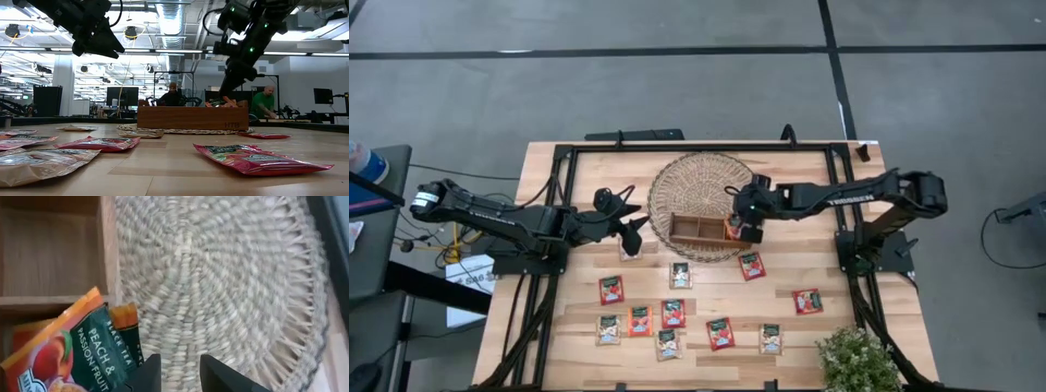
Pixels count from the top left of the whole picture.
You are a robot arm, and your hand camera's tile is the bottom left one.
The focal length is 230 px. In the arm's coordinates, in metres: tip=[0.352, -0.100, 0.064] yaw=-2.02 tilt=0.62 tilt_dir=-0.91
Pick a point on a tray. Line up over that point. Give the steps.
Tray: pixel (40, 252)
Spot straight below the gripper: (143, 363)
Offset right in the image: about -0.079 m
Offset up in the image: about 0.076 m
Image right, in the arm's axes = (cos(yaw), sin(yaw)) = (cos(-2.02), sin(-2.02)) = (-0.434, -0.901)
Image up, in the arm's axes = (-sin(yaw), cos(yaw)) = (0.901, -0.434)
Move = offset right * image right + offset up * image up = -0.079 * (-0.434, -0.901) + 0.076 * (0.901, -0.434) = (0.103, 0.038) m
Target = tip + move = (0.352, -0.100) + (0.103, 0.038) = (0.455, -0.062) m
Distance to move = sqrt(0.103^2 + 0.038^2) = 0.110 m
Already lined up (within 0.02 m)? 0.110 >= 0.02, so no
